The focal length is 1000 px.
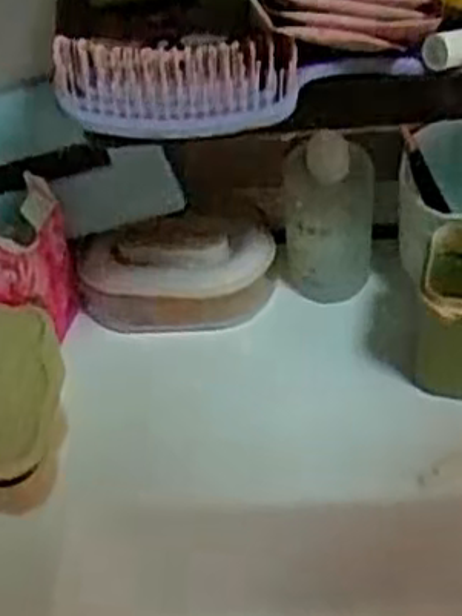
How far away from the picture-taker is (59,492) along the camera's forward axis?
64.6cm

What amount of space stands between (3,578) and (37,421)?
0.408 feet

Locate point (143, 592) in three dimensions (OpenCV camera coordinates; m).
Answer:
(-0.056, 0.181, 0.669)

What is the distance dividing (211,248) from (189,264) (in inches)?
0.75

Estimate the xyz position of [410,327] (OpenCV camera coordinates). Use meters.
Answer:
(0.119, 0.012, 0.669)

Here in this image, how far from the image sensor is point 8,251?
0.627 m

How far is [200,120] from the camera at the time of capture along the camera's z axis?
0.448 meters

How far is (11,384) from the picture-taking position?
1.957 feet

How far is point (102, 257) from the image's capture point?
668 millimetres

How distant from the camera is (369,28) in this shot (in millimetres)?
444

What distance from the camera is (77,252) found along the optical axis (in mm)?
676

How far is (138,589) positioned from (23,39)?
376 mm

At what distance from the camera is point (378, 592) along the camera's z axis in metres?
0.656

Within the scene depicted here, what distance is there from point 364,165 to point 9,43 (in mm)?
269

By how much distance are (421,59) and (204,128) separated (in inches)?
4.17

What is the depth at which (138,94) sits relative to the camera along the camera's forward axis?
1.463 ft

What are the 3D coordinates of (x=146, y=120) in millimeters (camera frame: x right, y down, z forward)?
(-38, -85, 447)
